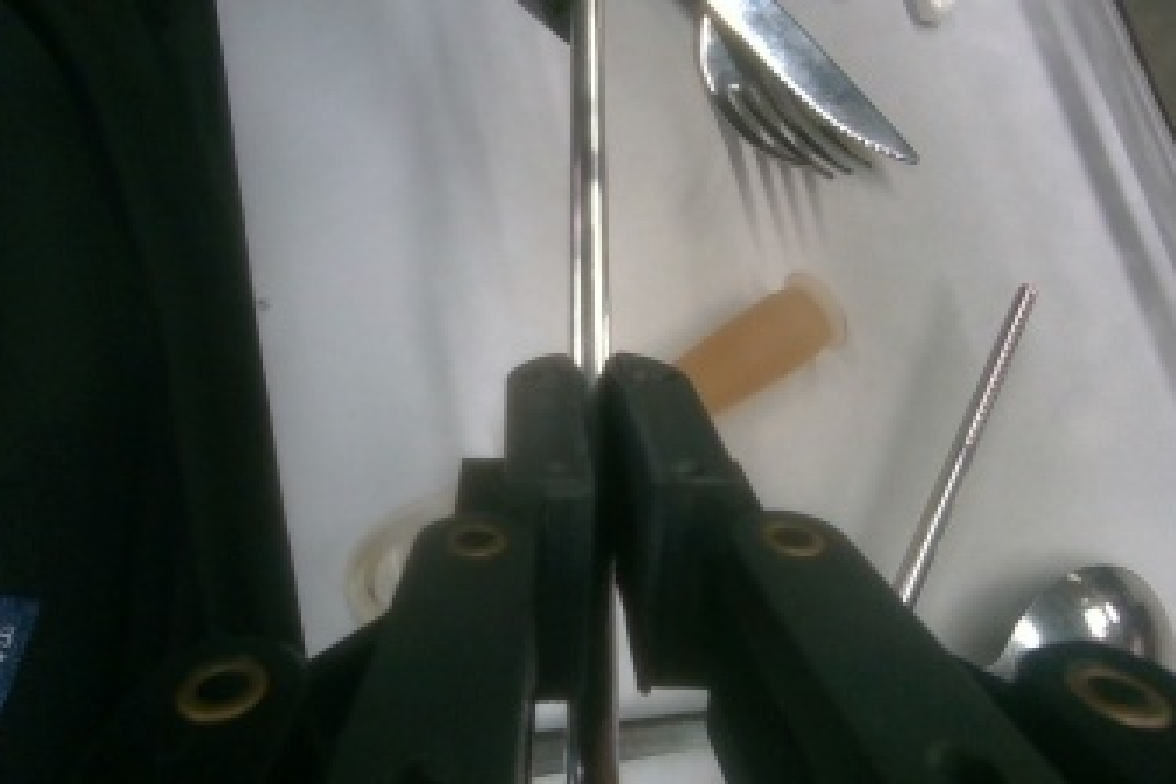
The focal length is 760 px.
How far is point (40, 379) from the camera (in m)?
0.200
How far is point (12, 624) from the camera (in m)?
0.185
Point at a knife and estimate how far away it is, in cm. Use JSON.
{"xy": [754, 22], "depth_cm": 19.9}
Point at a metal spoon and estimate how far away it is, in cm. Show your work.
Location: (1100, 603)
Edges: (1017, 624), (1164, 615)
Size in pixels = √((1164 − 1017)² + (624 − 615)²) = 147 px
Actual size ≈ 3.6 cm
Distance = focal length × actual size ÷ size in pixels = 760 × 3.6 ÷ 147 = 18.6 cm
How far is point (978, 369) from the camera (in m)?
0.189
